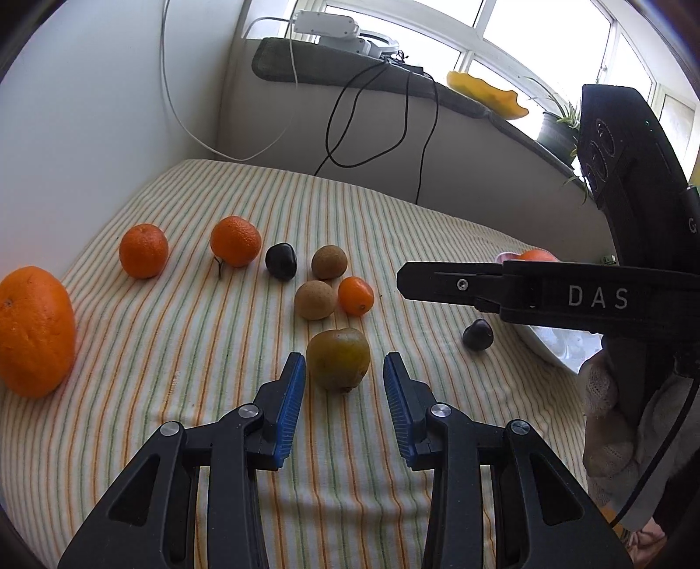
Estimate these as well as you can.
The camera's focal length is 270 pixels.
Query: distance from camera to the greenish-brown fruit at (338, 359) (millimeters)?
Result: Around 123 millimeters.
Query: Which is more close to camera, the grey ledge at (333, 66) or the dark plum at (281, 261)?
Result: It looks like the dark plum is nearer.
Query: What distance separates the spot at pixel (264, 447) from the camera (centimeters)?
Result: Its depth is about 6.7 centimeters.
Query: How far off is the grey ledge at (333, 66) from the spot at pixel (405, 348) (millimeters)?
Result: roughly 433 millimeters
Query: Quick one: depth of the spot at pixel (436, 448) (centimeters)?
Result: Roughly 6.3 centimeters from the viewpoint.
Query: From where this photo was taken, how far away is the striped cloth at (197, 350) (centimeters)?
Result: The striped cloth at (197, 350) sits about 12.8 centimeters away.
